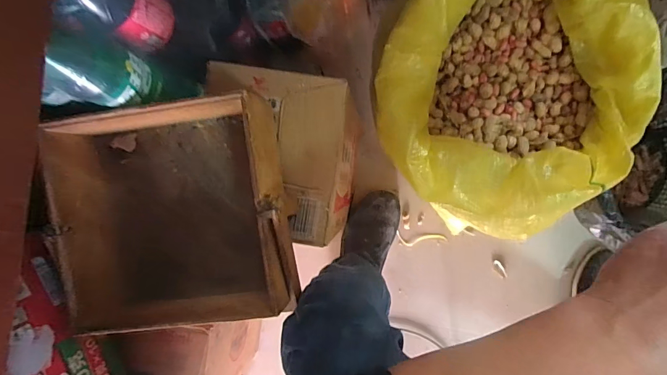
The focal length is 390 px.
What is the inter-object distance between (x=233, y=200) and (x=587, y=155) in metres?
0.467

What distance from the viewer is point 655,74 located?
1.434 ft

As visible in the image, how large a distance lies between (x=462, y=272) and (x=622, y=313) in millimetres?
590

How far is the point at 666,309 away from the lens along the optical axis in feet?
0.686

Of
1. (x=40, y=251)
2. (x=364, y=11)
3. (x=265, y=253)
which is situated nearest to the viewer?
(x=265, y=253)

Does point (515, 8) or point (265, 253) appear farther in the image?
point (515, 8)

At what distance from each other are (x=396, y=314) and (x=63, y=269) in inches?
23.04

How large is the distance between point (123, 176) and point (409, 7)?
17.05 inches

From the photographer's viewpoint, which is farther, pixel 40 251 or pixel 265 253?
pixel 40 251

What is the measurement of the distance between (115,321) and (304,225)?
276 millimetres

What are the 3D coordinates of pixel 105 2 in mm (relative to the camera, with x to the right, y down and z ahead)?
(-219, -178, 401)

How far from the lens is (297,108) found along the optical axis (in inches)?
20.61

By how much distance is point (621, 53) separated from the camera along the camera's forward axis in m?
0.454

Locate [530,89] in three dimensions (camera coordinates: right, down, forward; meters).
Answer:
(0.268, -0.132, 0.519)

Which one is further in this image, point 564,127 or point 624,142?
point 564,127

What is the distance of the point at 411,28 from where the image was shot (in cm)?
47.5

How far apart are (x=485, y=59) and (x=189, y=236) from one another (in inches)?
19.11

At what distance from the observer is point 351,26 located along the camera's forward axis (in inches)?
30.74

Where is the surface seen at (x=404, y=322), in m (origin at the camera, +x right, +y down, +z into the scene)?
(0.153, 0.289, 0.804)

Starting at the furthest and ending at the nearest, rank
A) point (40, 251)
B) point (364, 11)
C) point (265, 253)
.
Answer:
point (364, 11) > point (40, 251) > point (265, 253)

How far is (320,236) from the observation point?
51.7 centimetres

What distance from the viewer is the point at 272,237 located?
44.4 cm

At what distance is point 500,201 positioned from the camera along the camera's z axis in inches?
17.84
